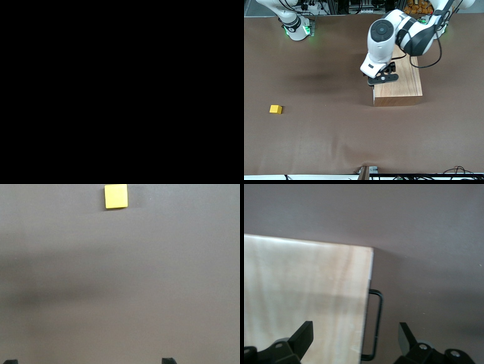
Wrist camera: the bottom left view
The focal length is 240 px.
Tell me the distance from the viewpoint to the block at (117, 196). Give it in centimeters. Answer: 55.1 cm.
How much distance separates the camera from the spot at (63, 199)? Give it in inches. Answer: 22.8 in.
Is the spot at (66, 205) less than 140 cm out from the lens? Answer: Yes.
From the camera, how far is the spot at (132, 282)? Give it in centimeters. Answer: 63.9 cm.
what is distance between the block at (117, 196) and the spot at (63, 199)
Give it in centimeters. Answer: 13.4 cm.
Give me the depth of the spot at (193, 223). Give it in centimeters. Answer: 60.0 cm.
